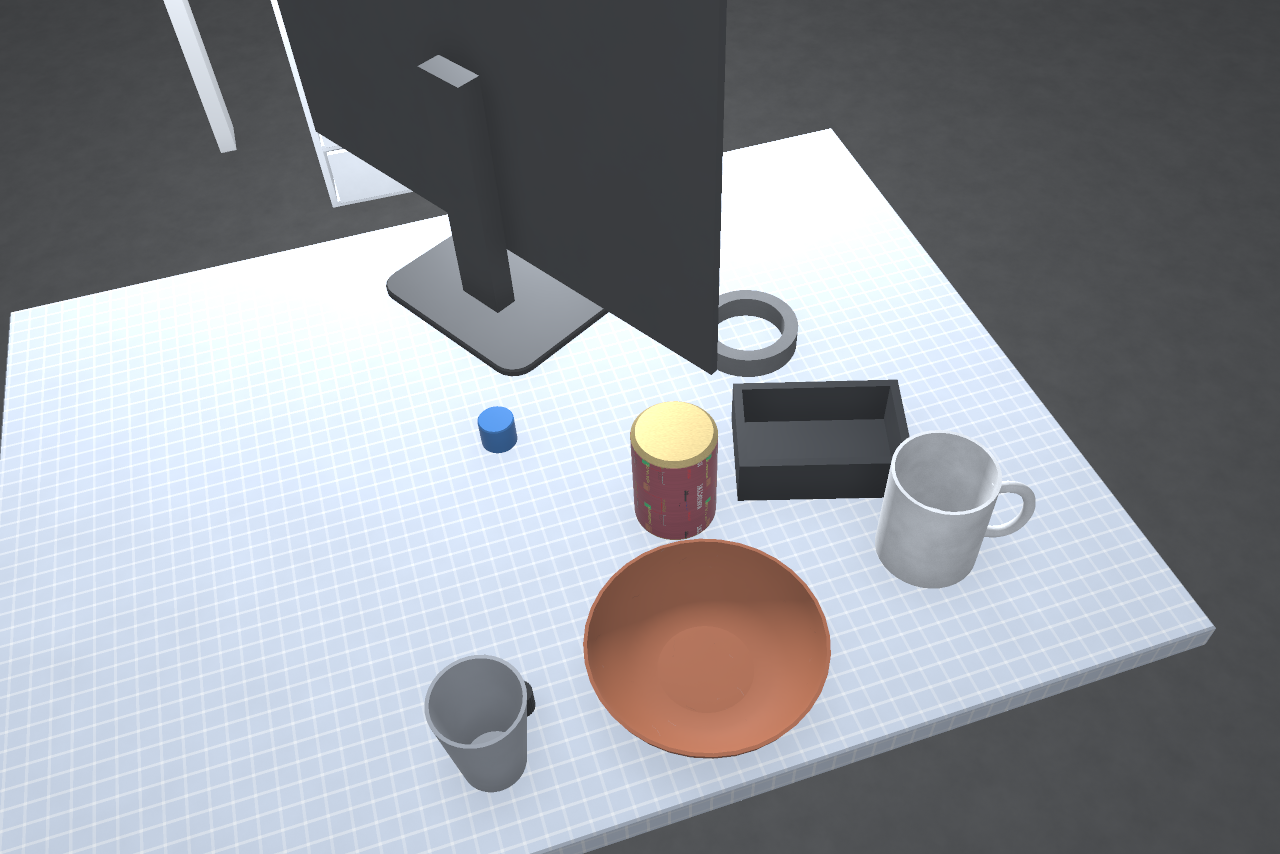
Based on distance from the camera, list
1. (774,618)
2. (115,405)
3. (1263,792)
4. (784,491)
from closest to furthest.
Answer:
(774,618)
(784,491)
(115,405)
(1263,792)

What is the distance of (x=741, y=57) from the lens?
9.692ft

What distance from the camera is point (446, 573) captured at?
979 millimetres

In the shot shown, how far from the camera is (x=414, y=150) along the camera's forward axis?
3.787ft

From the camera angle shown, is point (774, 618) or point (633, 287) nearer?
point (774, 618)

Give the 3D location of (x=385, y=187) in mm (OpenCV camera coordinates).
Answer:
(-588, -554, 2576)

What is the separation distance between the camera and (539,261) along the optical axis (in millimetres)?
1110

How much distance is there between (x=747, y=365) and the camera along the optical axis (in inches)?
43.66

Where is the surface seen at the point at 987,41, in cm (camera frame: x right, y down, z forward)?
(92.5, -102.6, 296.5)

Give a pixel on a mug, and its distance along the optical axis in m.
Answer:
(943, 485), 0.976 m

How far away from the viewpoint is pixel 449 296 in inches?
47.27

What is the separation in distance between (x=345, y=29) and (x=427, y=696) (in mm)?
680

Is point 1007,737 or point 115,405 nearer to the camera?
point 115,405

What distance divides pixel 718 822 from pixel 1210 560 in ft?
3.129

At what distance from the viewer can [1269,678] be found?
5.686 feet

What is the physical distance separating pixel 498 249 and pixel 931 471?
481mm

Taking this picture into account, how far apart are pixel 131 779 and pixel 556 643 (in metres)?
0.344

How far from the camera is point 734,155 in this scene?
53.80 inches

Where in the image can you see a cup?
[479, 716]
